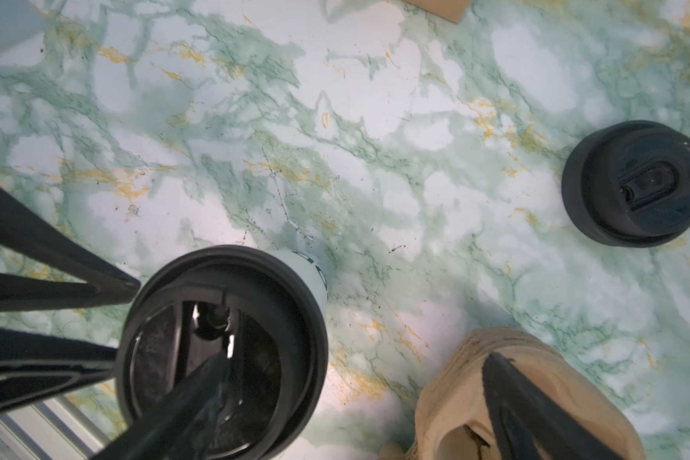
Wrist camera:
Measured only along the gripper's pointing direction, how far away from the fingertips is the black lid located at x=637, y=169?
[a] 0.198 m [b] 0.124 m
b

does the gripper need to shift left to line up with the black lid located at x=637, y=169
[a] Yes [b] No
b

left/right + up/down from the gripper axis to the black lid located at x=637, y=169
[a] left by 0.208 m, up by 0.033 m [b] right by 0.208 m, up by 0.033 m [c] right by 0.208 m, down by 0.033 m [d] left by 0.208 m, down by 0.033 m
b

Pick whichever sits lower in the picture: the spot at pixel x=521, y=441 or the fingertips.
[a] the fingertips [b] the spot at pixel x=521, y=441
b

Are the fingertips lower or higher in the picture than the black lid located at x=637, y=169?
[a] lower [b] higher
a

